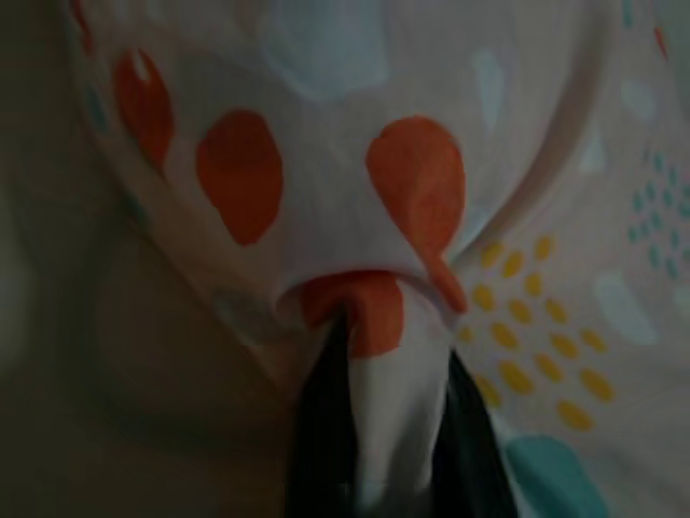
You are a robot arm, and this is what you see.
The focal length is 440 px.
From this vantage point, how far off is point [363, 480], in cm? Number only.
6.3

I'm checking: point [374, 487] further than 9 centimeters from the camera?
no

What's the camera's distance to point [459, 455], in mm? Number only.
64

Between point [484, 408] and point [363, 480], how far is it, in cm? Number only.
2.2

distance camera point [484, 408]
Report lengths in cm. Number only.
7.0

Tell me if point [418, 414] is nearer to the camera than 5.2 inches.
yes

